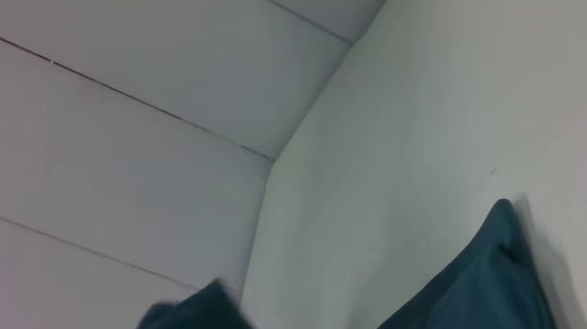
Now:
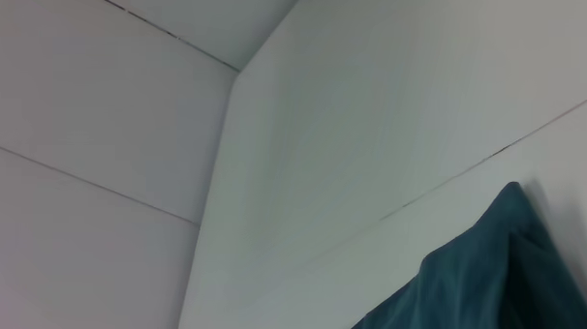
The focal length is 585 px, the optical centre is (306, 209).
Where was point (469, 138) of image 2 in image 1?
[465, 175]
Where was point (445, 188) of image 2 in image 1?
[446, 223]
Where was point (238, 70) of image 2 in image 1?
[273, 159]
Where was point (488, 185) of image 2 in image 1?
[482, 212]
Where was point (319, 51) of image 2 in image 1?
[341, 130]
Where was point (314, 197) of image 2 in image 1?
[336, 257]
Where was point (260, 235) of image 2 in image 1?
[290, 302]
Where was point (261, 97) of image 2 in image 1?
[292, 179]
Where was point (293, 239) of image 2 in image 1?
[318, 299]
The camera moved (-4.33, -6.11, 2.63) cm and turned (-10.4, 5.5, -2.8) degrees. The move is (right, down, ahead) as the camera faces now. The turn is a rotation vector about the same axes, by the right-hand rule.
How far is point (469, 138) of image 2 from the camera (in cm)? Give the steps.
In image 1: (465, 175)
Lens distortion: small
Corrected for the turn = (465, 175) rotated by (10.4, -5.5, 2.8) degrees = (413, 75)
Shift in y = 75 - 138 = -63 px
Pixels from centre = 75 - 209 = -134 px
Depth = (focal length · move down - pixels from centre · move ahead) / shift = (585 · (-6.11) - (-134) · 2.63) / (-63) = (-3574.35 - (-352.42)) / (-63) = -3221.93 / (-63) = 51.1 cm
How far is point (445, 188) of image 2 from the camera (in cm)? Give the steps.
In image 1: (446, 223)
Lens distortion: small
Corrected for the turn = (446, 223) rotated by (10.4, -5.5, 2.8) degrees = (391, 122)
Shift in y = 122 - 188 = -66 px
Pixels from centre = 122 - 209 = -87 px
Depth = (focal length · move down - pixels from centre · move ahead) / shift = (585 · (-6.11) - (-87) · 2.63) / (-66) = (-3574.35 - (-228.81)) / (-66) = -3345.54 / (-66) = 50.7 cm
